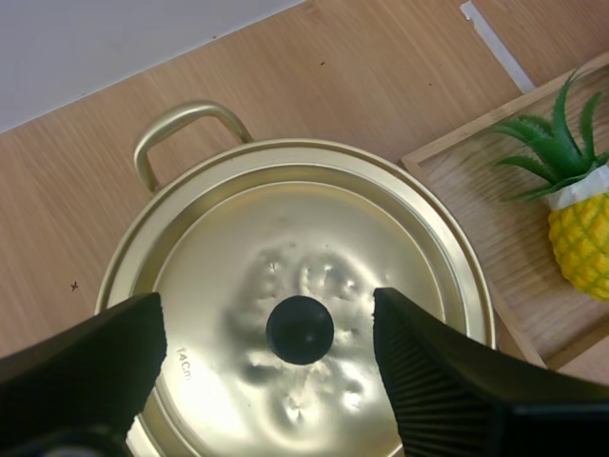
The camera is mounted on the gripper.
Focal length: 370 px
which one closer to camera, the surface at column 279, row 32 or the surface at column 182, row 361? Tell me briefly.
That's the surface at column 182, row 361.

The surface at column 280, row 157 or the surface at column 303, row 33, which one's closer? Tell me briefly.
The nearer one is the surface at column 280, row 157.

Depth reading at the surface at column 416, row 320? Tell me briefly.
Its depth is about 9.1 centimeters.

Guess how far the surface at column 175, row 265 is from the lens. Tell me briefly.
The depth is 16.7 centimeters.

If you stretched a string from the surface at column 175, row 265 straight to the surface at column 416, row 320, how long would it be? Tell me briefly.
Looks like 11.6 centimeters.

